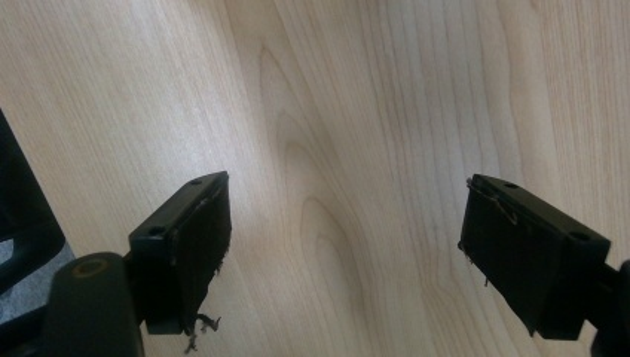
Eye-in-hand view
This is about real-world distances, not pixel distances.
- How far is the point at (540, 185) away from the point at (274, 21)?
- 16.1 cm
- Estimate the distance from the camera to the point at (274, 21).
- 14.9 cm
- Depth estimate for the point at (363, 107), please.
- 15.9 cm
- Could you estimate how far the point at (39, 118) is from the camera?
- 15.4 cm
